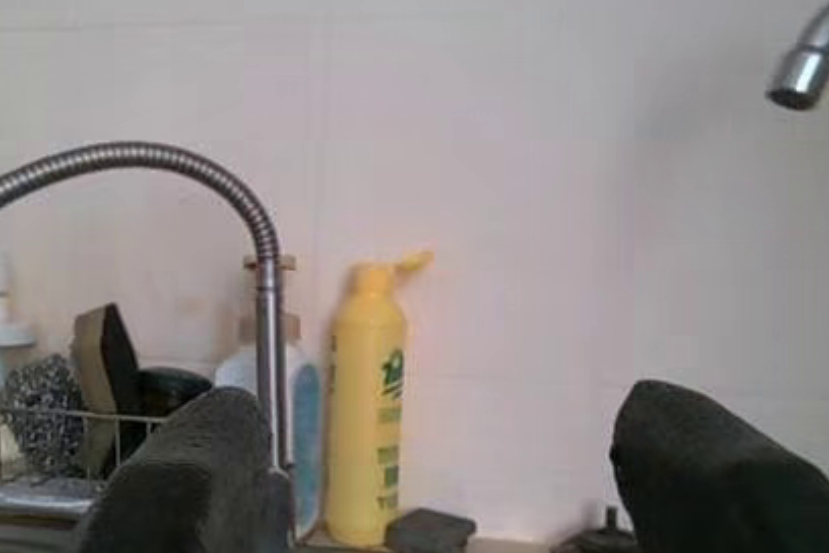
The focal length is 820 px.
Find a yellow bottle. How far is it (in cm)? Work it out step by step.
Position in the image: (368, 399)
Opposite edges: (348, 546), (385, 262)
Apparent size = √((385 - 348)² + (546 - 262)²) = 286 px
Real size ≈ 19.4 cm
Distance = focal length × real size / apparent size = 820 × 19.4 / 286 = 55.6 cm
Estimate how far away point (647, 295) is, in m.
0.55
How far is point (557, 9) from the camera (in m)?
0.56
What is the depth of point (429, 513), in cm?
58.5
